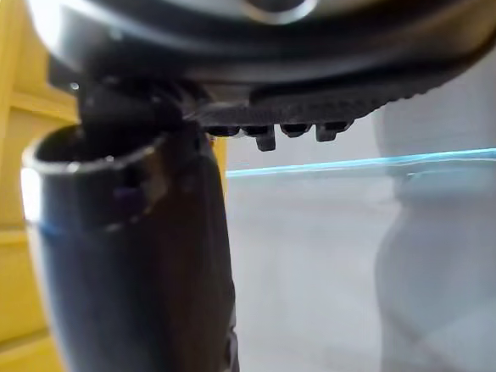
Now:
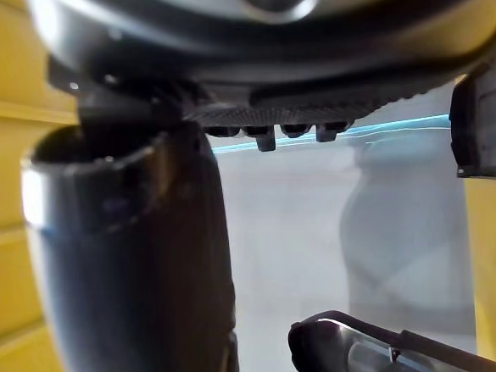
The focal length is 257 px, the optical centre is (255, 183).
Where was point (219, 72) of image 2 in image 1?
on the gripper
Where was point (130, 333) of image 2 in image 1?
on the gripper
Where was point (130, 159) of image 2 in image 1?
on the gripper
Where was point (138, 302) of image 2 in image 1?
on the gripper
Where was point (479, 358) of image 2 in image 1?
out of view
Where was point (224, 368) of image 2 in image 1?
on the gripper
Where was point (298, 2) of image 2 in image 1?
moved
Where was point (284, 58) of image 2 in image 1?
on the gripper
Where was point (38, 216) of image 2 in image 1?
on the gripper
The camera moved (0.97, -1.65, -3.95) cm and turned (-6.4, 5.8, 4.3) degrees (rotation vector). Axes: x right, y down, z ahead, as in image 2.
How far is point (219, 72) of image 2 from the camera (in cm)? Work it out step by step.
Match in image 1: it moves with the camera, so can't triangulate
Depth by eye ~ 6.0 cm
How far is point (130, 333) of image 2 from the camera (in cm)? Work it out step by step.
Match in image 1: it moves with the camera, so can't triangulate
Depth by eye ~ 4.8 cm
